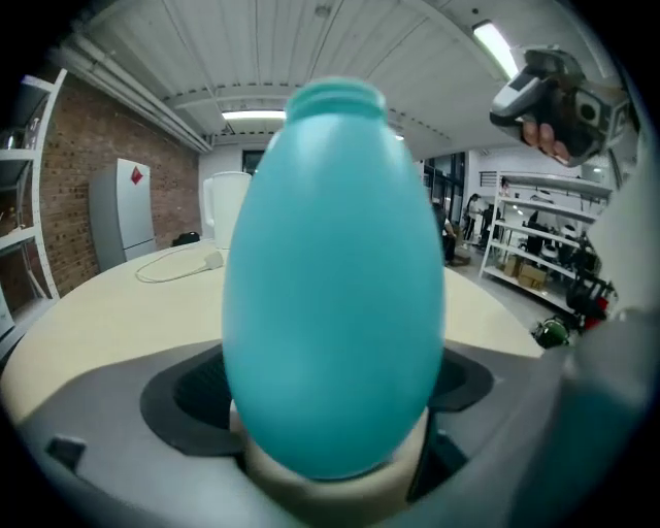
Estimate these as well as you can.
In this photo, does the point at (242, 147) lie less than 1.7 m from the point the shot was taken from? Answer yes or no.
no
In this image, which is closer: the point at (220, 178) or the point at (251, 134)? Tell me briefly.
The point at (220, 178) is the nearer one.
Please give distance of the point at (251, 134) from the point at (220, 178). Tell me briefly.
~4.6 m
Measure the straight-line distance from the point at (267, 129) to the point at (243, 138). Tell me briefly.
0.7 m or so.
Using depth, how far is the point at (224, 163) from the point at (221, 212)? Tell me briefly.
Approximately 4.6 m.
Camera-wise, the point at (221, 212) or the point at (267, 129), which is closer? Tell me briefly.
The nearer one is the point at (221, 212).
